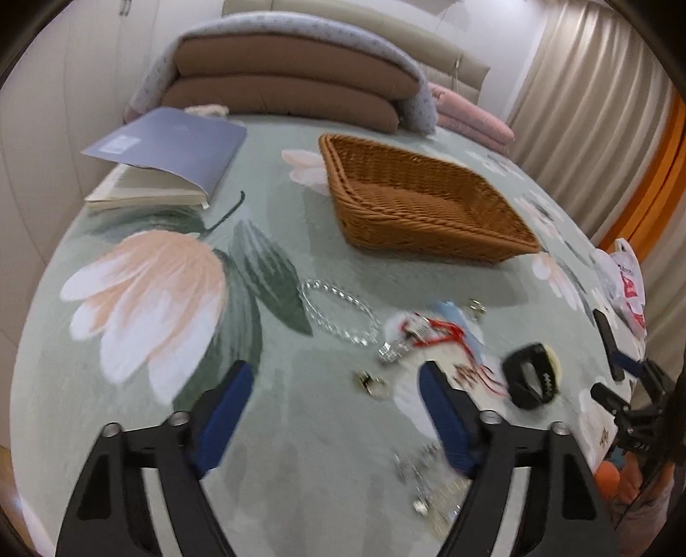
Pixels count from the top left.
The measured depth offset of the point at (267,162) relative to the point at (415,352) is 14 centimetres.
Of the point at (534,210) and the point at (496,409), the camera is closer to the point at (496,409).
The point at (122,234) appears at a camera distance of 20 centimetres.
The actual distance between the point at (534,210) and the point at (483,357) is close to 72 centimetres.
